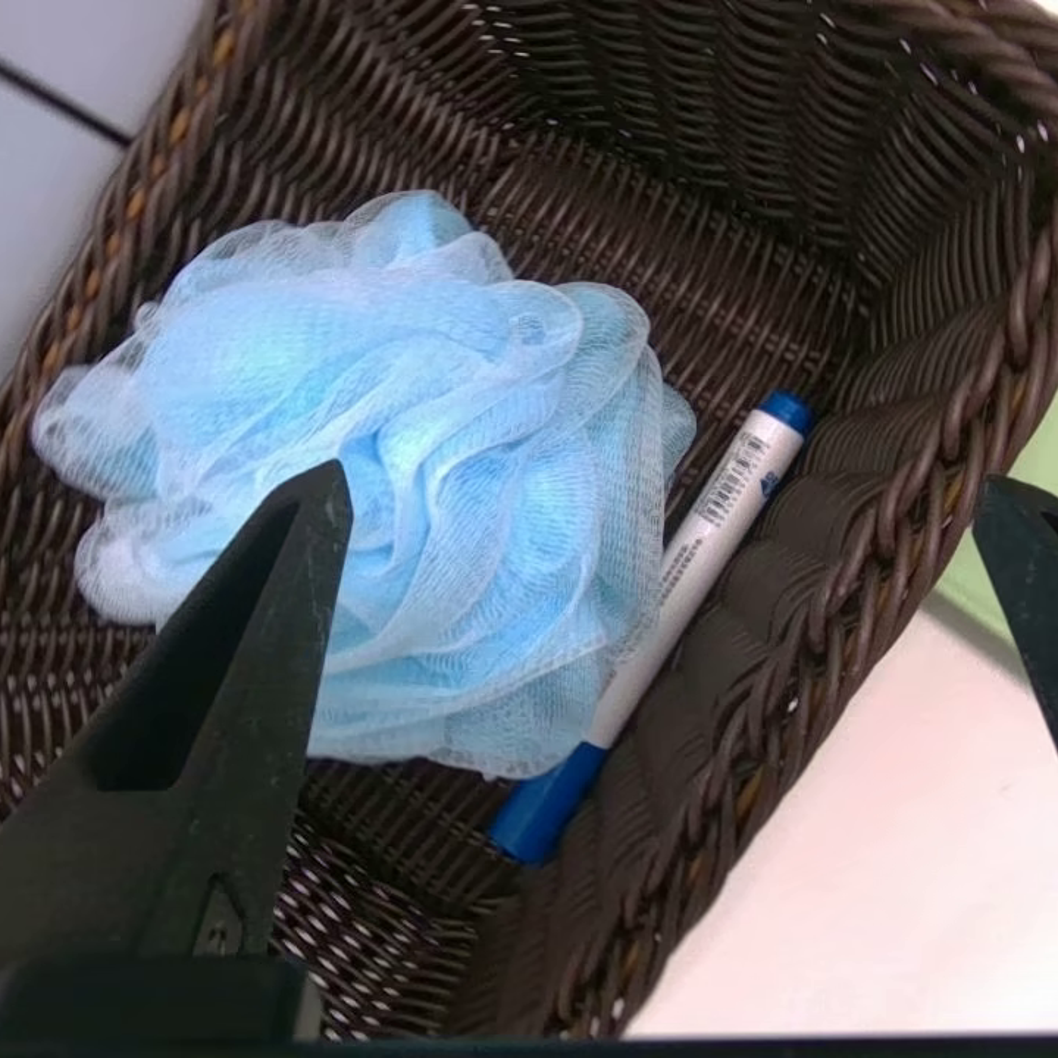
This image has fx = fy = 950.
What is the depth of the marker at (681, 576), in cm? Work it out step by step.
Real size ≈ 14.8 cm
Edges: (510, 856), (793, 396)
Size in pixels = √((793 - 510)² + (856 - 396)²) = 540 px
Distance from the camera = focal length · real size / size in pixels = 950 · 14.8 / 540 = 26.0 cm
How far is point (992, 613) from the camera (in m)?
0.255
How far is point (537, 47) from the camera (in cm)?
24.7
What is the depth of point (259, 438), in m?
0.183
